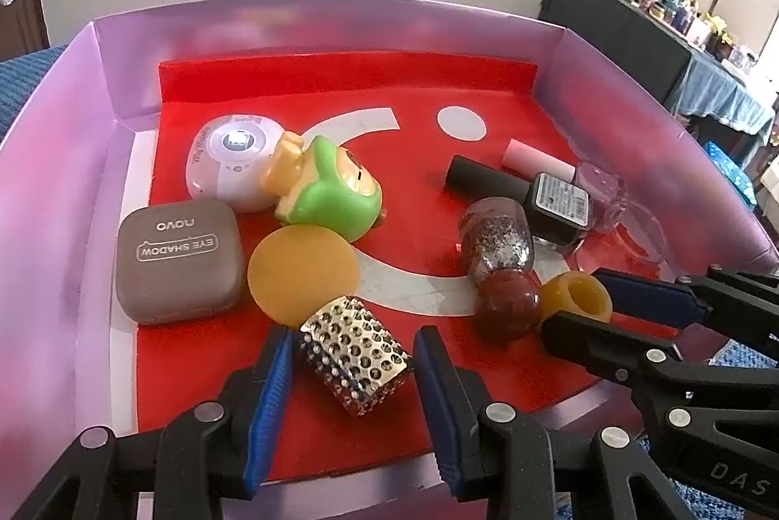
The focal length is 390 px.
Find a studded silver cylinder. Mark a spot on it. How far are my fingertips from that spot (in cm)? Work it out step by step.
Where the fingertips would meet: at (351, 340), depth ≈ 13.1 cm
Studded silver cylinder: at (356, 358), depth ≈ 10.8 cm
Forward = object depth - fingertip depth = 10.8 - 13.1 = -2.3 cm
Right of the fingertips ≈ 0.2 cm
Down from the fingertips ≈ -0.1 cm
Distance = sqrt(forward^2 + right^2 + down^2) = sqrt((-2.3)^2 + 0.2^2 + (-0.1)^2) = 2.3 cm
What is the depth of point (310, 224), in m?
0.138
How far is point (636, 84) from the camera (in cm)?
18.7
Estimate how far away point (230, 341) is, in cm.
12.9
